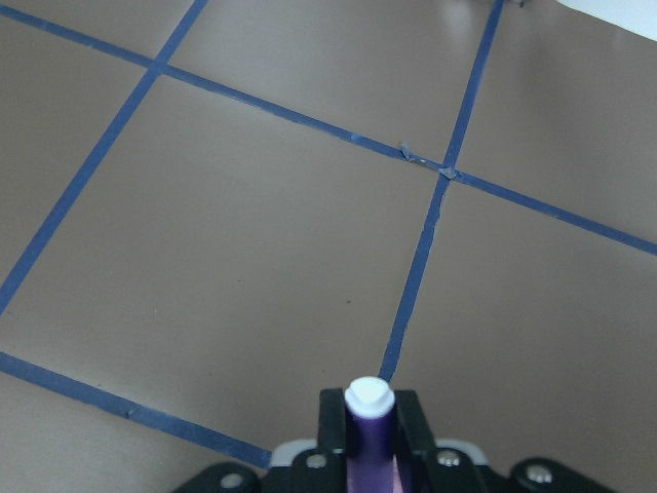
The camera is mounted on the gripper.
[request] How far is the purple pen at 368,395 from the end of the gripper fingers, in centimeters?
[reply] 2
